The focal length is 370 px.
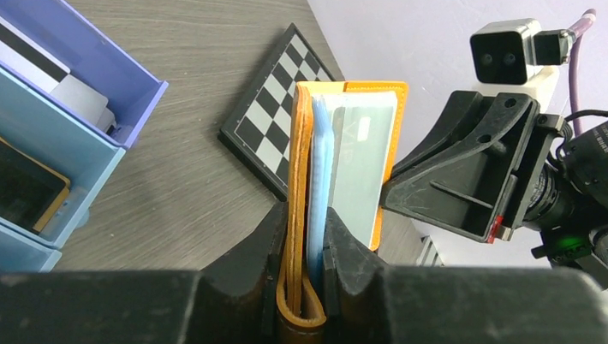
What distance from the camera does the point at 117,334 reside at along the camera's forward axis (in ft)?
0.101

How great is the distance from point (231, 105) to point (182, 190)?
14.6 centimetres

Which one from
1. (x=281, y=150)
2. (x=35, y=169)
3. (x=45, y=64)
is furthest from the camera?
(x=281, y=150)

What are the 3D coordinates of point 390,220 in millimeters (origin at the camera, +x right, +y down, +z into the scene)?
(166, 93, 710)

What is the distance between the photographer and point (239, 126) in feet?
1.411

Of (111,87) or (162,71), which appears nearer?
(111,87)

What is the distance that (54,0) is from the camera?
25.3 centimetres

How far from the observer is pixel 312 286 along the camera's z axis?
9.7cm

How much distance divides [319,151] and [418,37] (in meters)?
0.692

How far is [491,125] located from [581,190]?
11.2 cm

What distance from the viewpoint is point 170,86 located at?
39.7 cm

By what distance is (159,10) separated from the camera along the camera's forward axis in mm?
422

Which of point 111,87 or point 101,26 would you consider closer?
point 111,87

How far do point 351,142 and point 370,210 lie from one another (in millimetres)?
44

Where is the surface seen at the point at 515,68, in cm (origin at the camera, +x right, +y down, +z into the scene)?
(15.3, -7.5, 26.2)

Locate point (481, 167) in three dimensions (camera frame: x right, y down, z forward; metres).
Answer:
(0.117, -0.003, 0.242)

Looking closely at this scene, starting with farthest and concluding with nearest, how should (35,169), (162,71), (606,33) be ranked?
(606,33) → (162,71) → (35,169)

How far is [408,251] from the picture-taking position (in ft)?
2.379

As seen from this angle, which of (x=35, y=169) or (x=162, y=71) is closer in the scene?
(x=35, y=169)

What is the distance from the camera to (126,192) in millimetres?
317

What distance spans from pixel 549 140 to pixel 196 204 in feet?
0.993

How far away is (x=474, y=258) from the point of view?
31.23 inches

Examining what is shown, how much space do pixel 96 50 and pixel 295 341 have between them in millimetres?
282
